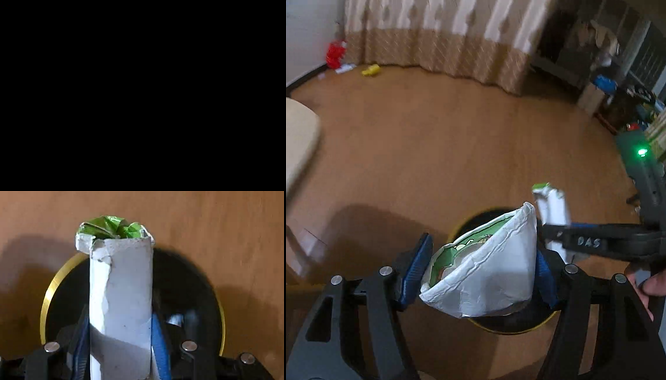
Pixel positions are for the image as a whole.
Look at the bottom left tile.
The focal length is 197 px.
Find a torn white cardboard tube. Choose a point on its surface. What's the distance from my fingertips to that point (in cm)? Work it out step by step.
Where the fingertips would meet: pixel (122, 317), depth: about 12.9 cm
Torn white cardboard tube: pixel (120, 303), depth: about 10.4 cm
Forward = object depth - fingertip depth = 10.4 - 12.9 = -2.5 cm
Right of the fingertips: about -0.2 cm
Down from the fingertips: about -1.5 cm
Total distance = sqrt(forward^2 + right^2 + down^2) = sqrt((-2.5)^2 + (-0.2)^2 + (-1.5)^2) = 2.9 cm
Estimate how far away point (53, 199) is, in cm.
60.1
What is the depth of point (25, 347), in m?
0.489
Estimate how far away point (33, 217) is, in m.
0.599
